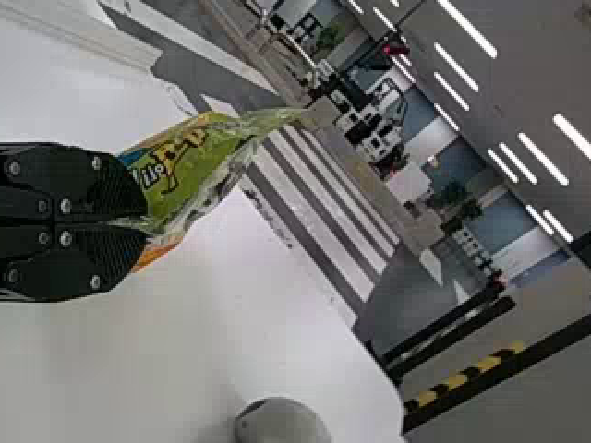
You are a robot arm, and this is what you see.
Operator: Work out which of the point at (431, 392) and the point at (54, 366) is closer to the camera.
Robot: That's the point at (54, 366).
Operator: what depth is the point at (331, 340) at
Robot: Looks like 0.57 metres.
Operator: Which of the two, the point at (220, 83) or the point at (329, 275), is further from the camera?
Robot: That would be the point at (220, 83).
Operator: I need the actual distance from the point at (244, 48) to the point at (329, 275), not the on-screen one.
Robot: Just about 5.20 metres.
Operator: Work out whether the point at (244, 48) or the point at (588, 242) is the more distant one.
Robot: The point at (244, 48), it's more distant.
